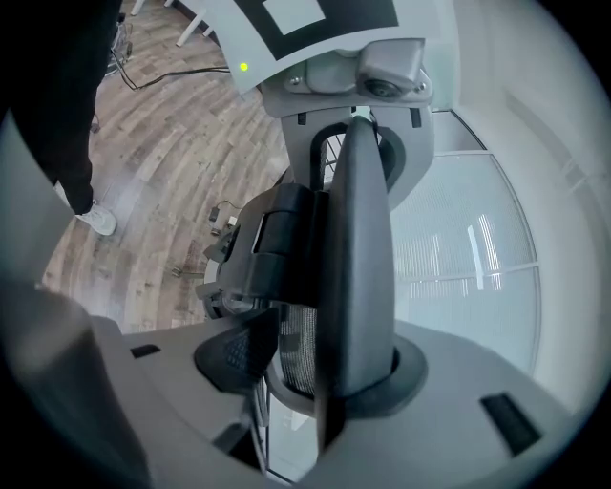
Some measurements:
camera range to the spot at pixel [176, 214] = 71.9 centimeters
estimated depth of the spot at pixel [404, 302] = 83.5 centimeters
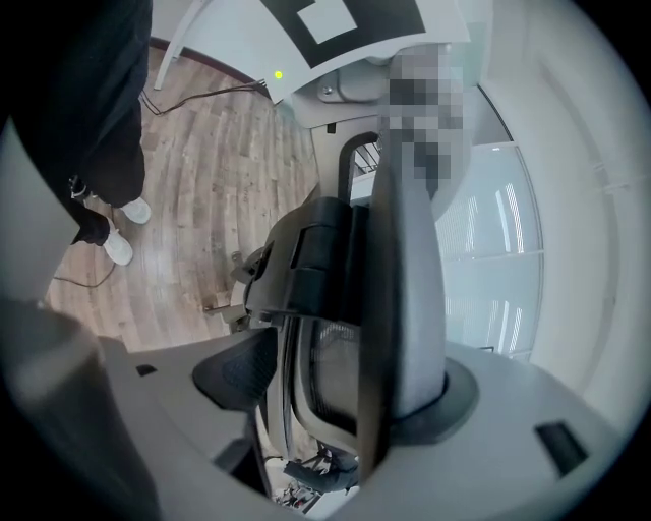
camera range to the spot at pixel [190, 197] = 72.7 centimeters
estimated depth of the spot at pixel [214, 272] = 84.0 centimeters
